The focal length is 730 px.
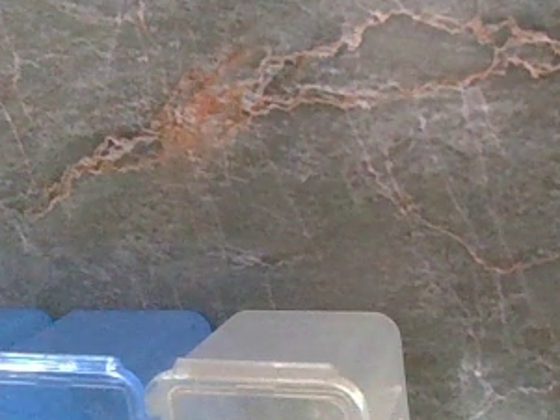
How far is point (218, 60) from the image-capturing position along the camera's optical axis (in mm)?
100

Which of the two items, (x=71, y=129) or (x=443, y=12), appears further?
(x=71, y=129)

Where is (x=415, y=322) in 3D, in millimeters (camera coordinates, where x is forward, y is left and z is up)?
(100, -19, -16)

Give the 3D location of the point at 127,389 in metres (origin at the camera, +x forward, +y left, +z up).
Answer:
(0.093, 0.019, -0.022)

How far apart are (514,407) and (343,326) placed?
0.088 feet

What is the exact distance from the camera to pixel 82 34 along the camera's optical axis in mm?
107

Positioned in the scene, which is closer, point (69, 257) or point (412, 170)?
point (412, 170)

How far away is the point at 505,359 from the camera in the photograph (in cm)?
9.6

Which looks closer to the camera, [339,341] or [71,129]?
[339,341]

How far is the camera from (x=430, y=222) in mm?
95

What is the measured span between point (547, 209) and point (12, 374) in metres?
0.073

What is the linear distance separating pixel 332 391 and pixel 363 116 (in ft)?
0.117

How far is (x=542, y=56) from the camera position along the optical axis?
0.276ft

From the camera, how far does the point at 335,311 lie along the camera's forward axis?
0.104 m

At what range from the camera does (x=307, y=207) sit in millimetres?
101

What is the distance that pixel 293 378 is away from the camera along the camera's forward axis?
0.271ft

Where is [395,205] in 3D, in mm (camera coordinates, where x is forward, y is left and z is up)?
(96, -15, 1)

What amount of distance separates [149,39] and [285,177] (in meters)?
0.027

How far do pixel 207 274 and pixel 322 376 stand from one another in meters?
0.034

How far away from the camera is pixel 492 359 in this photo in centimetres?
9.7

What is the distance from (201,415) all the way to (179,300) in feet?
0.094
